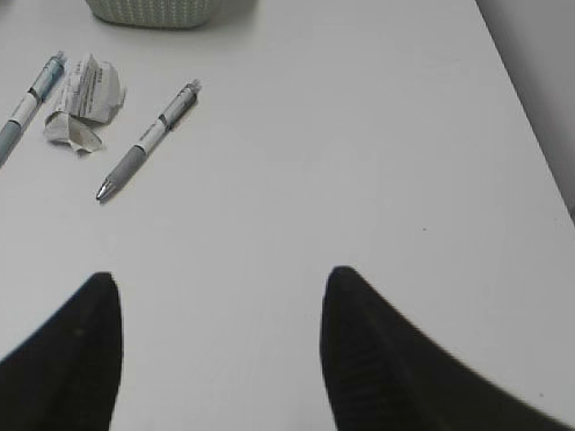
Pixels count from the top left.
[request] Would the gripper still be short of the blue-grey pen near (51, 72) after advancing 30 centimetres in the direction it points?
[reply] yes
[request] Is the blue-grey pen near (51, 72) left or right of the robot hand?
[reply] left
